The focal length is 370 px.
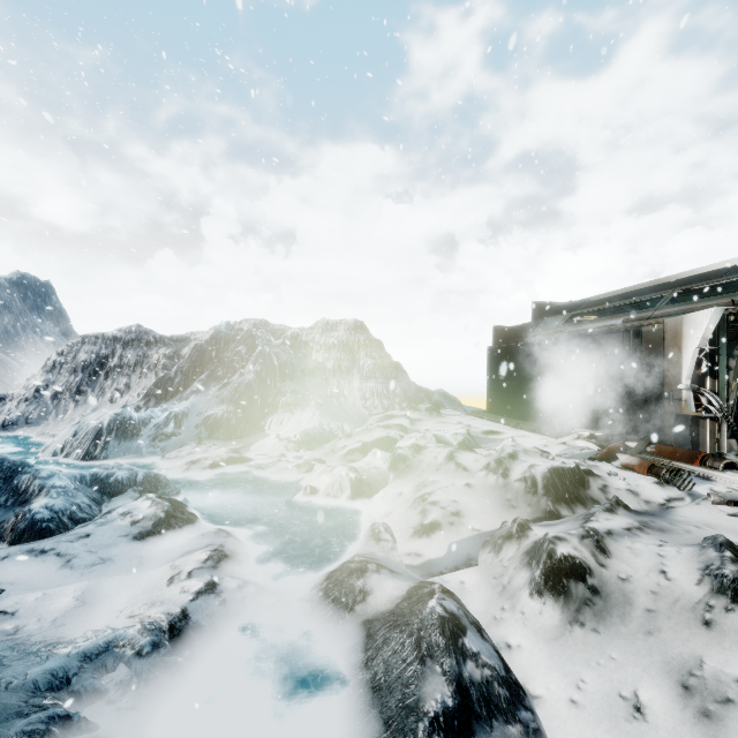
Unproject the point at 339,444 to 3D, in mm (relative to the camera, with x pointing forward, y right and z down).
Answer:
(11516, -918, 2357)

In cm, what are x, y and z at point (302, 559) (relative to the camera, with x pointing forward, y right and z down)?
(578, -104, 299)

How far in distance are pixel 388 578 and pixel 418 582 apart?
38 centimetres

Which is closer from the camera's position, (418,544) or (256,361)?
(418,544)

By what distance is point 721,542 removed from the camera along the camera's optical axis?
3443mm

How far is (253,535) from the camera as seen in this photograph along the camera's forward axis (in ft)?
20.8

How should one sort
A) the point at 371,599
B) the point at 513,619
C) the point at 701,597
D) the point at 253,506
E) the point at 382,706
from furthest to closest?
the point at 253,506 > the point at 371,599 > the point at 513,619 > the point at 701,597 > the point at 382,706

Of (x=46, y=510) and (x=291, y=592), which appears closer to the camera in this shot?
(x=291, y=592)

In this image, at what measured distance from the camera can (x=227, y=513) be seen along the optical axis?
7742 millimetres

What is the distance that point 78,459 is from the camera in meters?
10.8

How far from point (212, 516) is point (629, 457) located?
8216mm

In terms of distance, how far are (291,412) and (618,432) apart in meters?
11.3

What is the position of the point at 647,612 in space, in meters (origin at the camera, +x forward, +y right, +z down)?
(3.31, 2.50, 2.19)

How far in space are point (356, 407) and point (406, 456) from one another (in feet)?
27.2

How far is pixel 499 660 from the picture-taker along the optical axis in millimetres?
3182

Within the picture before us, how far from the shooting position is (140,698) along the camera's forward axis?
10.2 feet

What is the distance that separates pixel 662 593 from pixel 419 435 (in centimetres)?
642

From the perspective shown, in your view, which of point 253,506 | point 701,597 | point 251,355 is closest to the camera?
point 701,597

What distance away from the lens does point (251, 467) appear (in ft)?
34.2

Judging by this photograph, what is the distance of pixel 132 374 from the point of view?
62.5ft

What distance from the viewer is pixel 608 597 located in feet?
11.6

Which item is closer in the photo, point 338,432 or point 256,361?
point 338,432

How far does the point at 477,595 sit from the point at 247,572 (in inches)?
121
